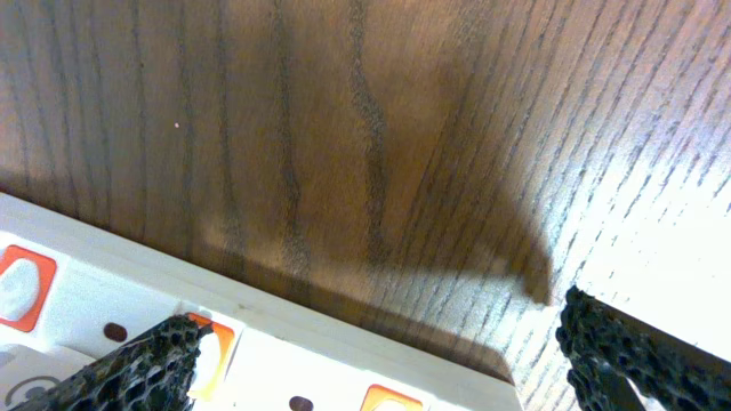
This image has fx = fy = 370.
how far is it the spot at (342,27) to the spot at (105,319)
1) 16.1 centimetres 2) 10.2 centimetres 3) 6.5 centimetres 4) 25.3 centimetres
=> 2)
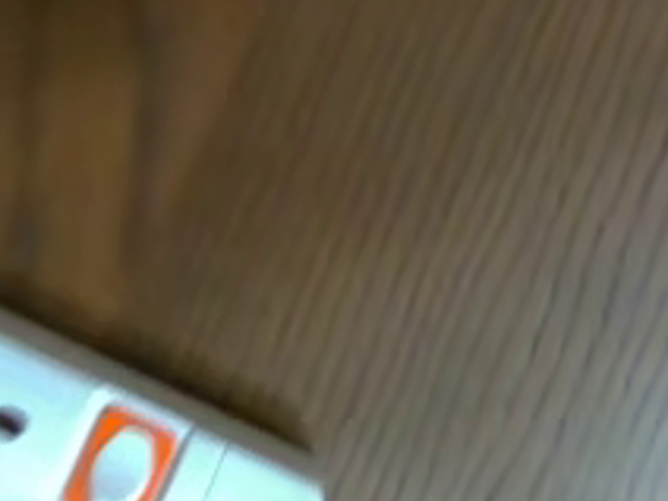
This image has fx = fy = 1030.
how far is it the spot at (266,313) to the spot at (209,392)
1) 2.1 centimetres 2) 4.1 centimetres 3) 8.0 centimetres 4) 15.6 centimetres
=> 1)
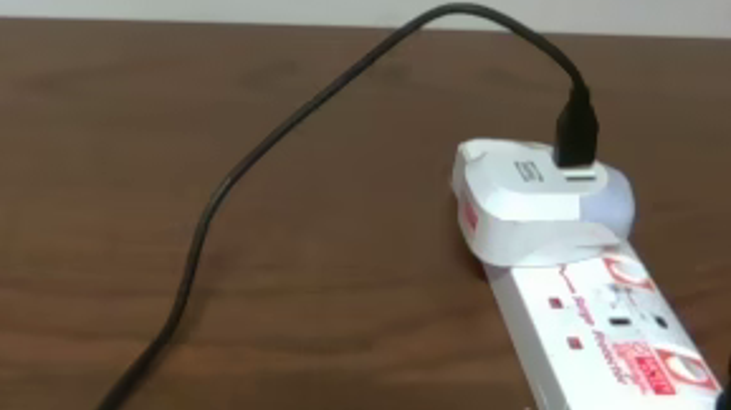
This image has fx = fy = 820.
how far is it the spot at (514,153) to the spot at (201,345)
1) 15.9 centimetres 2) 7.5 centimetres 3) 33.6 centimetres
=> 1)
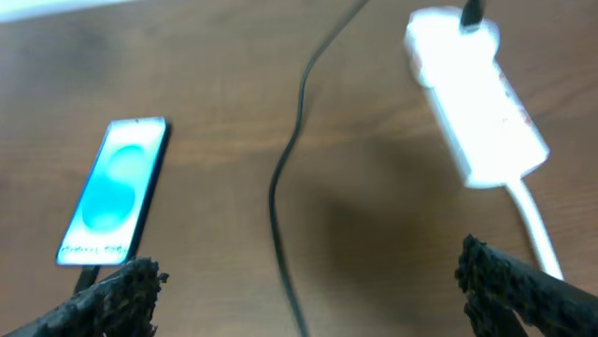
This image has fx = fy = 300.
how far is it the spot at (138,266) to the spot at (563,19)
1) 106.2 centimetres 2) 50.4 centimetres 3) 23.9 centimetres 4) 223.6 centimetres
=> 2)
